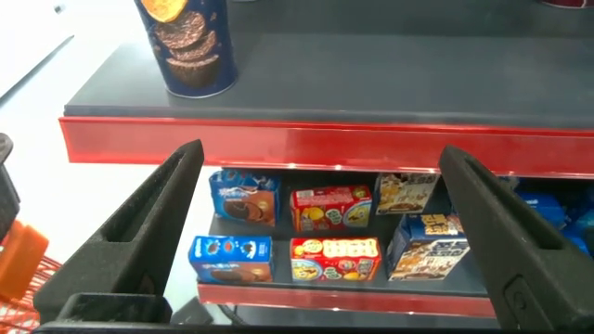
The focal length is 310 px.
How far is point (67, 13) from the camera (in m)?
2.03
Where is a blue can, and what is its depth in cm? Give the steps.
Location: (187, 24)
Opposite edges: (154, 51), (229, 38)
Span in pixels = sqrt((229 - 154)^2 + (51 - 38)^2) = 76 px
True span ≈ 5.7 cm
Depth = focal length * true span / span in pixels = 310 * 5.7 / 76 = 23.2 cm
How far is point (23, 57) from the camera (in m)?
1.75
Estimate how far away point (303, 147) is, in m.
0.24
